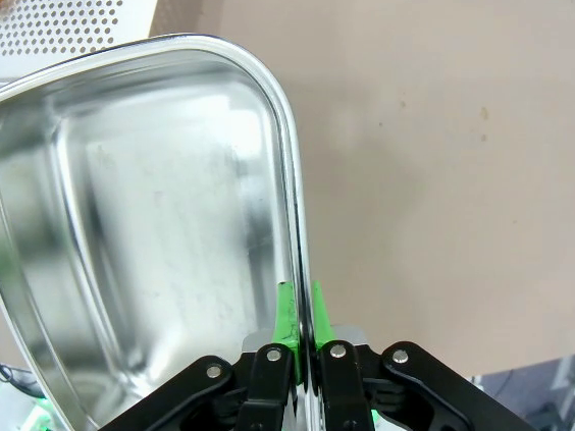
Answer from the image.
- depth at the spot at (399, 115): 30.0 cm
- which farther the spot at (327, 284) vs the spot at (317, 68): the spot at (327, 284)
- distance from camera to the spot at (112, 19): 28.1 cm
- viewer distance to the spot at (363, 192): 31.8 cm
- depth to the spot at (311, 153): 31.2 cm
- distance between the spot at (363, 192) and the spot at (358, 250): 5.4 cm
